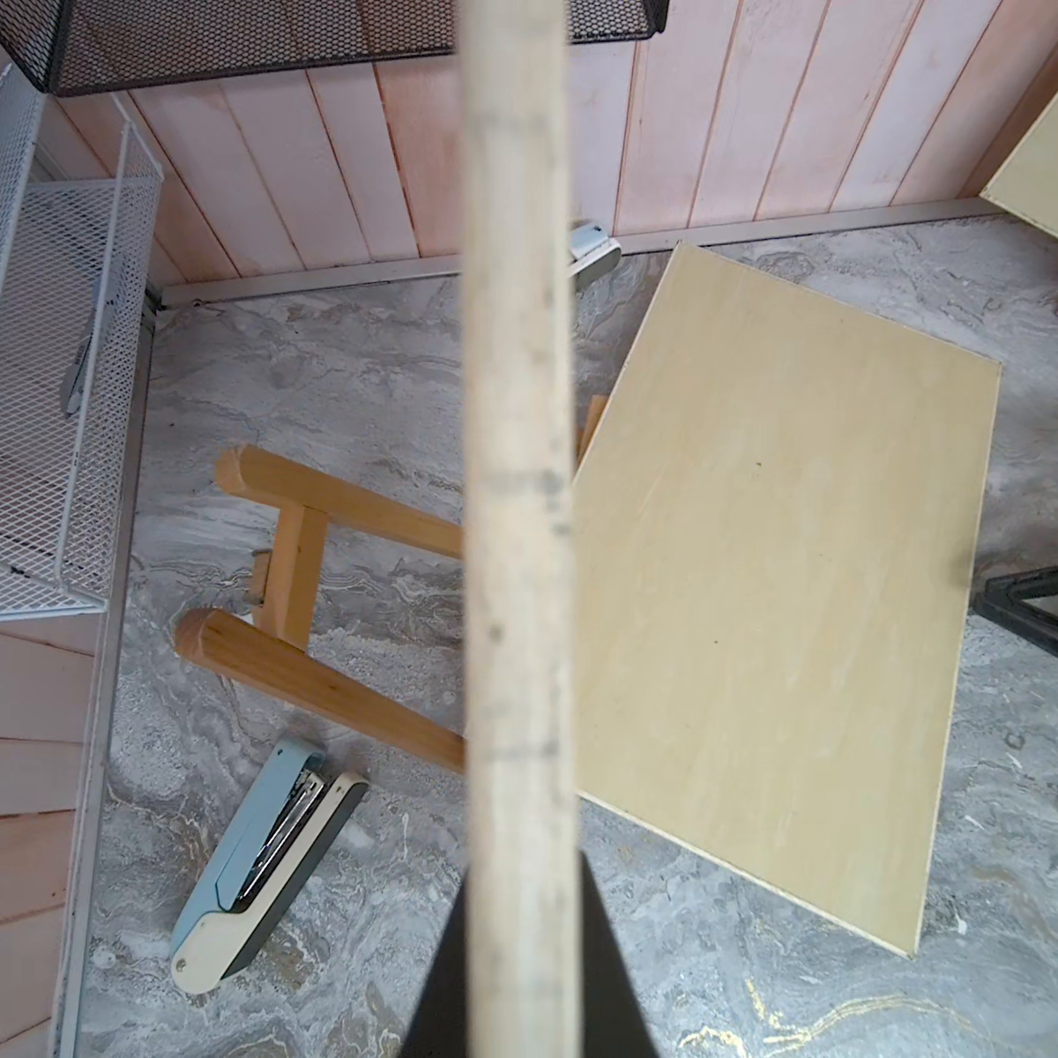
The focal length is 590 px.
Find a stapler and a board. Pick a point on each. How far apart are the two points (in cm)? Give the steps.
Stapler: pixel (297, 806), depth: about 41.2 cm
Board: pixel (779, 479), depth: about 43.9 cm
Difference in the image plane: about 40.7 cm
Depth difference = 43.9 - 41.2 = 2.7 cm
Distance = sqrt(difference in the image plane^2 + depth difference^2) = sqrt(40.7^2 + 2.7^2) = 40.8 cm
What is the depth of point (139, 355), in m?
0.566
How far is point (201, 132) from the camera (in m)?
0.445
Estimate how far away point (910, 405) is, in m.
0.468
